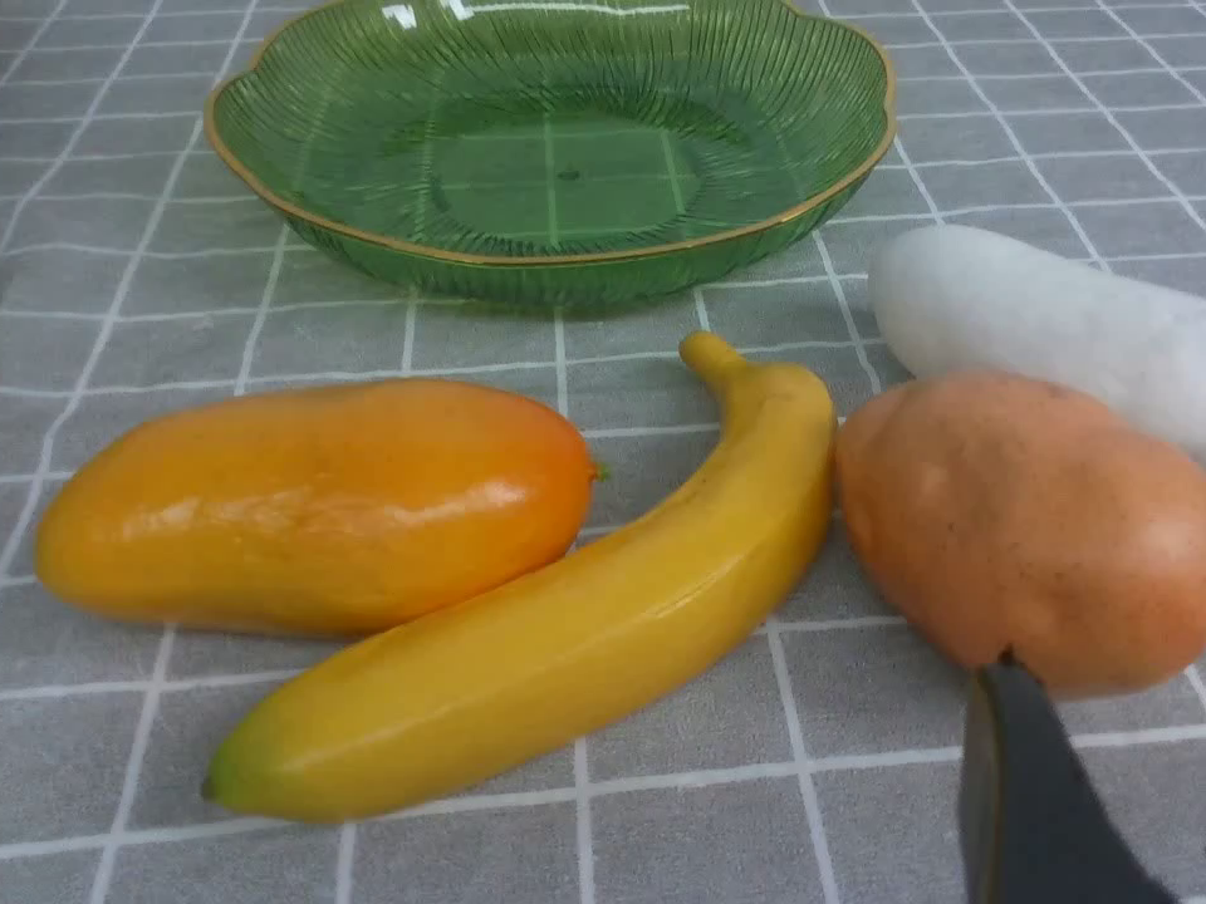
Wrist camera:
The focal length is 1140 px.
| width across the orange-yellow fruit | 2 inches. |
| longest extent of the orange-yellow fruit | 5 inches. |
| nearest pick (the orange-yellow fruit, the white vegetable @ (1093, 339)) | The orange-yellow fruit. |
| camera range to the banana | 9 inches. |
